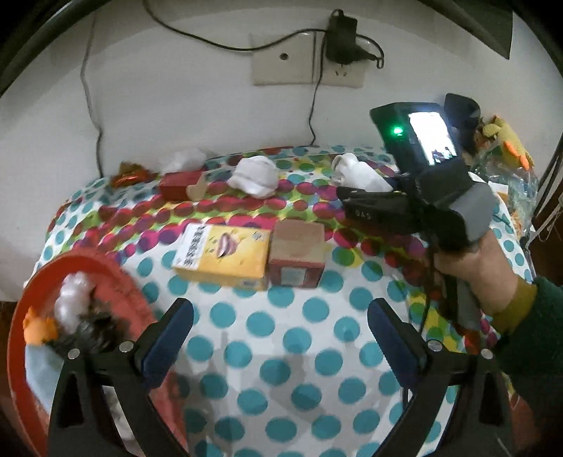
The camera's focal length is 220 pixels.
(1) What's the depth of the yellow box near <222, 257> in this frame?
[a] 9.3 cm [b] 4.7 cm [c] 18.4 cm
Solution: c
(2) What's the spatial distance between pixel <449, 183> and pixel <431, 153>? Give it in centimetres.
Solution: 2.5 cm
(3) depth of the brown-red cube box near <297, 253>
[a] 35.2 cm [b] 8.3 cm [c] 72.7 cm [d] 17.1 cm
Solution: d
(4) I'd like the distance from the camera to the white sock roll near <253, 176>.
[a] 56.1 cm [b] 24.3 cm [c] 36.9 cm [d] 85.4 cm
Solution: b
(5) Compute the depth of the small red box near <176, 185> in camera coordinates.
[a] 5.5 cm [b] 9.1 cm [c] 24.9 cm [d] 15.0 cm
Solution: c
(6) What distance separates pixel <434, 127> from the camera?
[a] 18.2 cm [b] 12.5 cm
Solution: b
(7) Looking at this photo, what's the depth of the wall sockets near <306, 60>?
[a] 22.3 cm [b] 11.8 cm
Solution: a
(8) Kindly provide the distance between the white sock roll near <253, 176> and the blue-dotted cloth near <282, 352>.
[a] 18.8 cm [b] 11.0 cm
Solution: a
